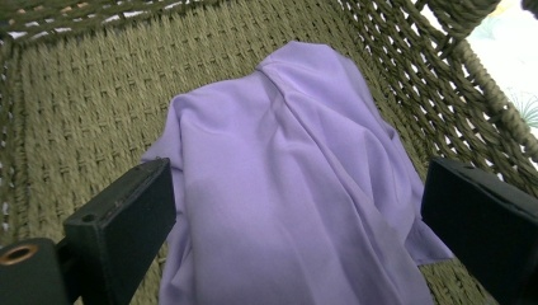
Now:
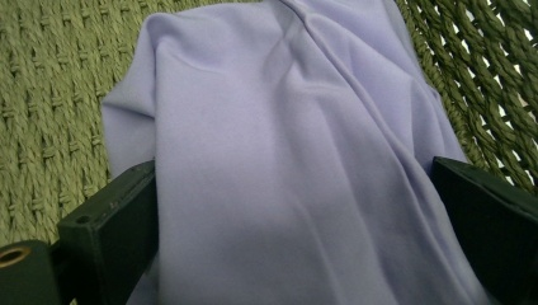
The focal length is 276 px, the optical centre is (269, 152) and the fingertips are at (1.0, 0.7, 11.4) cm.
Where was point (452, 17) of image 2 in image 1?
[403, 68]
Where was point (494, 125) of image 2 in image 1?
[443, 151]
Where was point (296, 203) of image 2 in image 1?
[282, 228]
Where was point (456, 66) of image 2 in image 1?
[412, 105]
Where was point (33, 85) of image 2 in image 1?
[81, 146]
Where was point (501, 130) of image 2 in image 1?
[449, 155]
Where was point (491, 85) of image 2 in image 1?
[437, 120]
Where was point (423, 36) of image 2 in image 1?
[386, 80]
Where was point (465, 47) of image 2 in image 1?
[415, 91]
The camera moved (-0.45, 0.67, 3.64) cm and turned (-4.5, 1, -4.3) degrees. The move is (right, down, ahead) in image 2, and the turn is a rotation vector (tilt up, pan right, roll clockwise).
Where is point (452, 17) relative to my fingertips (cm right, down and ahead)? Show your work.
Match in image 1: (403, 68)
Lens distortion: small
With the camera's turn undone = (403, 68) rotated by (4.5, -1, 4.3) degrees = (407, 55)
Parallax in x = 407 - 452 = -45 px
Pixels from centre = 407 - 269 = 138 px
Depth = (focal length · move right - pixels from centre · move ahead) / parallax = (276 · (-0.45) - 138 · 3.64) / (-45) = (-124.2 - 502.32) / (-45) = -626.52 / (-45) = 13.9 cm
Right of the camera = (x - centre x) · depth / focal length = (452 - 269) · 13.9 / 276 = 9.2 cm
Down from the camera = (y - centre y) · depth / focal length = (17 - 152) · 13.9 / 276 = -6.8 cm
From the fingertips = (right, down, depth) - fingertips = (9.2, -6.8, 13.9) - (1.0, 0.7, 11.4) = (8.2, -7.5, 2.5) cm
Between the fingers? no
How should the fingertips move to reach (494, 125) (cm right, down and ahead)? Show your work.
Match in image 1: (443, 151)
Lens distortion: small
With the camera's turn undone = (443, 151) rotated by (4.5, -1, 4.3) degrees = (437, 142)
Parallax in x = 437 - 494 = -57 px
Pixels from centre = 437 - 269 = 168 px
Depth = (focal length · move right - pixels from centre · move ahead) / parallax = (276 · (-0.45) - 168 · 3.64) / (-57) = (-124.2 - 611.52) / (-57) = -735.72 / (-57) = 12.9 cm
Right of the camera = (x - centre x) · depth / focal length = (494 - 269) · 12.9 / 276 = 10.5 cm
Down from the camera = (y - centre y) · depth / focal length = (125 - 152) · 12.9 / 276 = -1.3 cm
From the fingertips = (right, down, depth) - fingertips = (10.5, -1.3, 12.9) - (1.0, 0.7, 11.4) = (9.5, -2.0, 1.5) cm
Between the fingers? no
